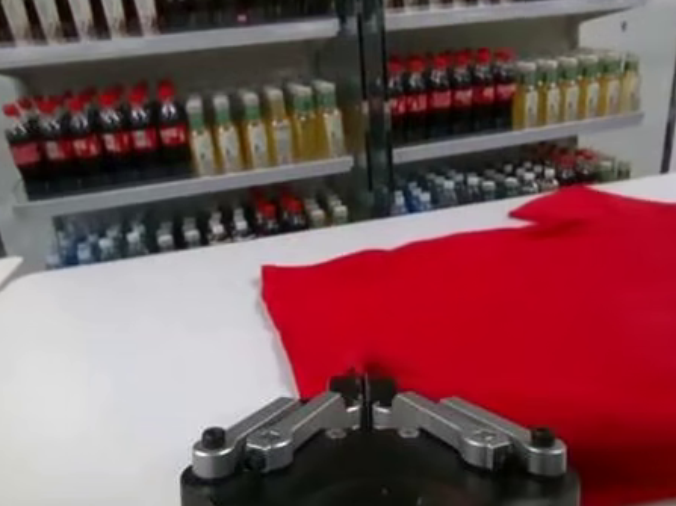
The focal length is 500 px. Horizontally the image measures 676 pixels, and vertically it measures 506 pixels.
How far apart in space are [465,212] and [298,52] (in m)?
1.17

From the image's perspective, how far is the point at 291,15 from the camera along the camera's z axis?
1328 mm

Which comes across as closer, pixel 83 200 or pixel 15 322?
pixel 15 322

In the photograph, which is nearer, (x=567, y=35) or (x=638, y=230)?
(x=638, y=230)

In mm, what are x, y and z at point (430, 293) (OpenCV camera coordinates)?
(78, 35, 426)

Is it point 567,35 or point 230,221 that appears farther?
point 567,35

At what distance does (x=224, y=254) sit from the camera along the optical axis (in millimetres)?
568

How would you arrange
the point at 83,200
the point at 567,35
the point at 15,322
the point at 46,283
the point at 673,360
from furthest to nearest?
the point at 567,35 > the point at 83,200 > the point at 46,283 > the point at 15,322 > the point at 673,360

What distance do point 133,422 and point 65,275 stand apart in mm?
311

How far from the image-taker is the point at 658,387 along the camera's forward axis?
279mm

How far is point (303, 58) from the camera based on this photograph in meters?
1.61

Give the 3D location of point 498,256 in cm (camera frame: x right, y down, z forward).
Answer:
(15.3, 0.3, 48.0)

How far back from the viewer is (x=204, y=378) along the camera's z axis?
0.35m

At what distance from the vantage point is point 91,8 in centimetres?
119.7

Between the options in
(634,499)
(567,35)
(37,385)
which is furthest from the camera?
(567,35)

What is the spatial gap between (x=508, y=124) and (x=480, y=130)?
0.11m

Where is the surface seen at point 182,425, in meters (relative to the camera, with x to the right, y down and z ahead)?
(-0.096, 0.106, 0.303)

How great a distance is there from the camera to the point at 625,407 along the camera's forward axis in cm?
26.3

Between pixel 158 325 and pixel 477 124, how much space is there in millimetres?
1318

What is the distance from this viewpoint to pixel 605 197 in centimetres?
60.3

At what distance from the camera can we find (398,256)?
0.50 metres

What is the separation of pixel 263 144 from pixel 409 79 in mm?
454

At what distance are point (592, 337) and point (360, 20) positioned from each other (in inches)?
42.89
